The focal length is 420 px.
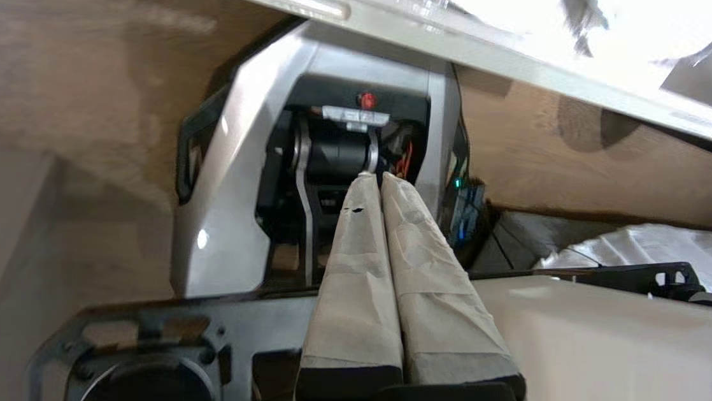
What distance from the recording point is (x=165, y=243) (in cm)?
98.2

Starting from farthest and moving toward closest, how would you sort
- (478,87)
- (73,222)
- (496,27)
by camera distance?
(478,87)
(73,222)
(496,27)

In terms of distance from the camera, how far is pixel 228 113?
651 mm

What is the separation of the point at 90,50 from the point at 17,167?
0.920 feet

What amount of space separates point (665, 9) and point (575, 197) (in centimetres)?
100.4

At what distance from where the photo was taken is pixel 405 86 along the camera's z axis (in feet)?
2.433

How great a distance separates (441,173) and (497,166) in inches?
19.58

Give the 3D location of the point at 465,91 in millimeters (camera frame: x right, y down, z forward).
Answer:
(279, -281, 1096)

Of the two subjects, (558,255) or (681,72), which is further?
(558,255)

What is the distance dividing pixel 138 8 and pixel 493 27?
610mm

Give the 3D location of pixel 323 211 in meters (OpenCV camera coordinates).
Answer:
(-0.063, 0.022, 0.796)

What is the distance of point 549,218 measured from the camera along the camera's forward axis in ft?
4.231

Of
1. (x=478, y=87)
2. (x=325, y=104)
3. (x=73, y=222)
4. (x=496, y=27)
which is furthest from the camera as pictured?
(x=478, y=87)

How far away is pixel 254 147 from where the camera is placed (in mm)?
688

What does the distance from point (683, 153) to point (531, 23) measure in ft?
4.648

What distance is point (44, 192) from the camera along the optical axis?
0.834 meters

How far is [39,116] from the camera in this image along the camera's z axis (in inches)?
30.04

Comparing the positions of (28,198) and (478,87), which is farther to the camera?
(478,87)

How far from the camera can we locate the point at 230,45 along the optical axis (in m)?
0.827

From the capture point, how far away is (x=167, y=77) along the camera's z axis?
0.812 meters

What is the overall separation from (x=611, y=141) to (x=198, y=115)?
137.2 cm

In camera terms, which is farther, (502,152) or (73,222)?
(502,152)

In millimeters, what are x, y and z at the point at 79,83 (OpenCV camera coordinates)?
(-514, -216, 760)
